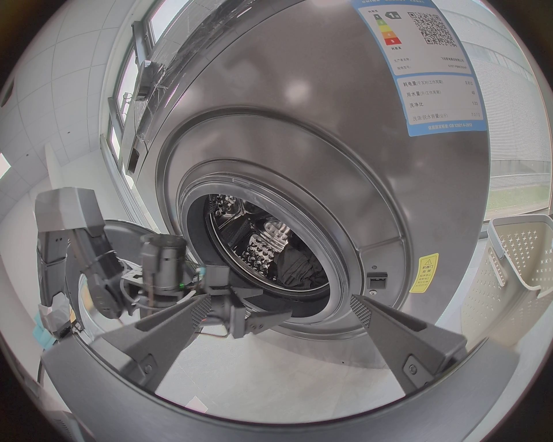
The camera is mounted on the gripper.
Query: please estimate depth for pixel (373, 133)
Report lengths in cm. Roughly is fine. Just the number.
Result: 7
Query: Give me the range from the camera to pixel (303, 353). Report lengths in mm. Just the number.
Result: 394
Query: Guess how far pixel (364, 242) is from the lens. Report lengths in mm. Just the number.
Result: 122
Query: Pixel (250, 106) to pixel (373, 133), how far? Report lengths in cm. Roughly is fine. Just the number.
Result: 9
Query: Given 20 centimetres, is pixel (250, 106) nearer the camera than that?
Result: Yep
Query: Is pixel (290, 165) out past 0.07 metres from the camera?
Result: Yep
